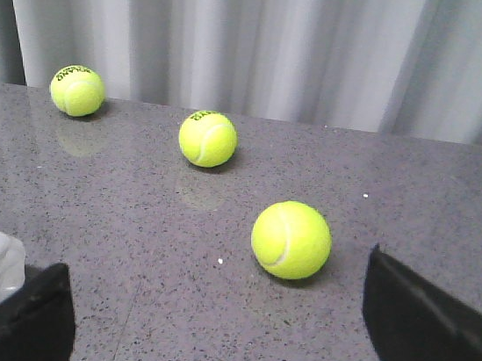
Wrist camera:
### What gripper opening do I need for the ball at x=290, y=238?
6.7 cm wide.

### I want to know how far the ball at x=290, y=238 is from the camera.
I'd estimate 34.8 cm.

